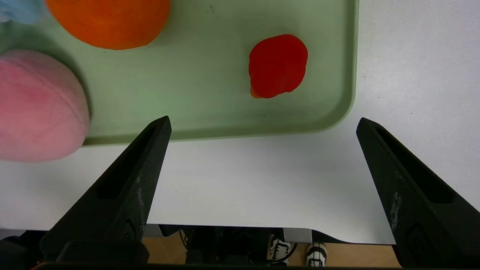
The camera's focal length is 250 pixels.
Planning a pinch grasp on the red ball at pixel column 277, row 66: how wide is it? No need to be exact. Tell me briefly. Something like 4 centimetres.
Estimate the camera's range to the red ball at pixel column 277, row 66. No need to be exact. Answer in a sentence. Its depth is about 18 centimetres.
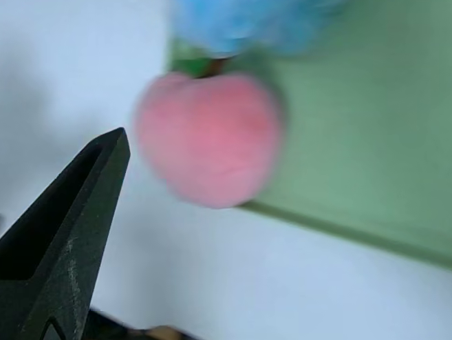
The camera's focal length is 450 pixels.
Planning a pinch grasp on the peach at pixel column 207, row 137: how wide is it? No need to be exact. Tell me briefly. Something like 11 centimetres.
Estimate the camera's range to the peach at pixel column 207, row 137. No need to be exact. Answer in a sentence. Its depth is about 30 centimetres.
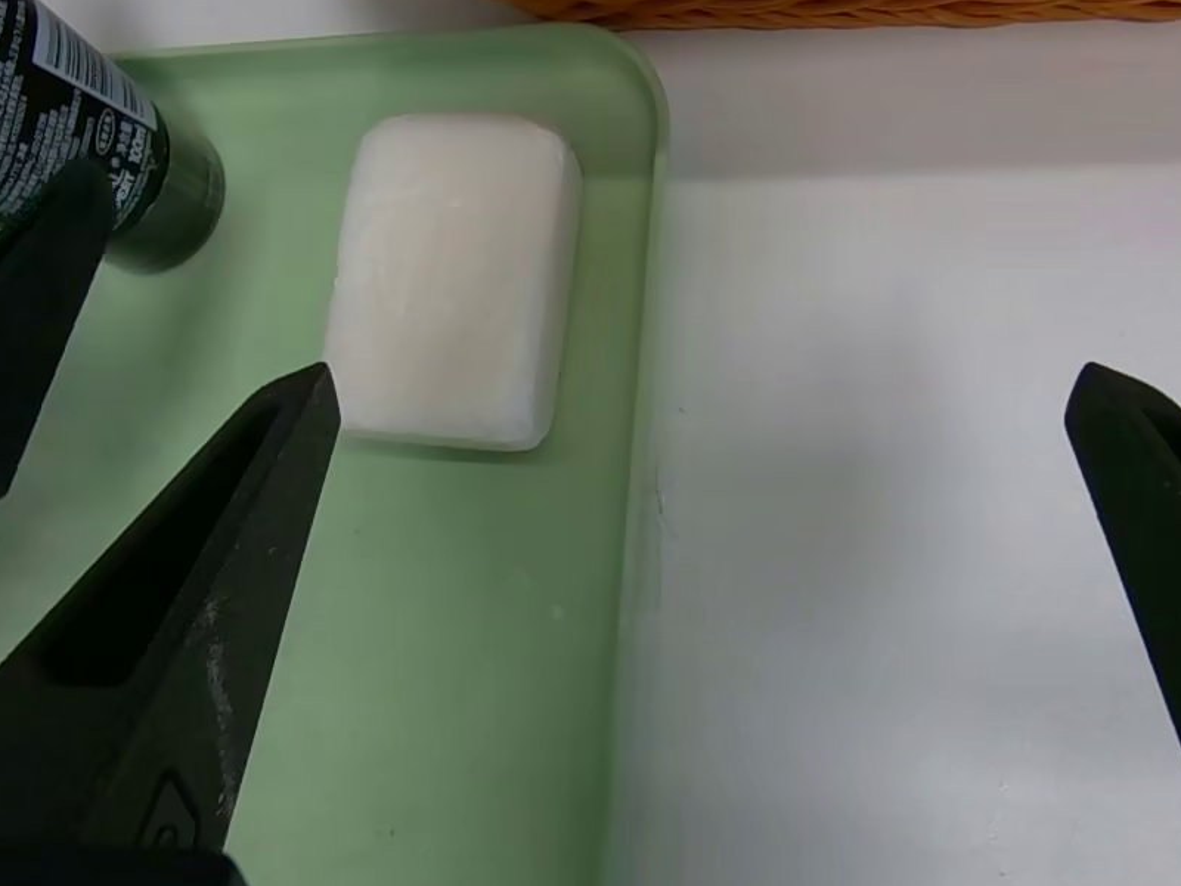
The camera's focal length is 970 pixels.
Planning a pinch grasp on the white rounded soap bar at pixel column 452, row 276: how wide is it? No need to be exact. Tell me briefly. Something like 6 centimetres.
Estimate the camera's range to the white rounded soap bar at pixel column 452, row 276. No need to be exact. Answer in a sentence. Its depth is about 24 centimetres.
